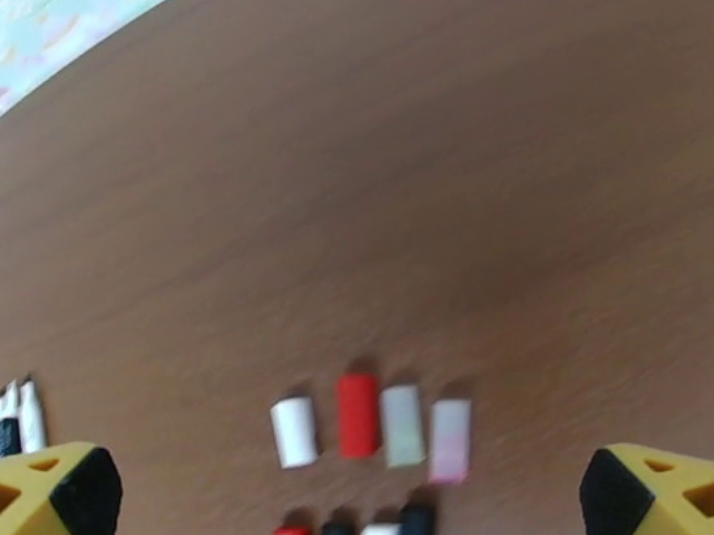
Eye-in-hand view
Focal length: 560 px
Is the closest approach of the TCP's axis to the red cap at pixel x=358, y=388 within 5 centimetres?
No
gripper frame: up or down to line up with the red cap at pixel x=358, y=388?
down
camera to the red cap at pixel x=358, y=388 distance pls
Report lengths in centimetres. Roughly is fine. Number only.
24
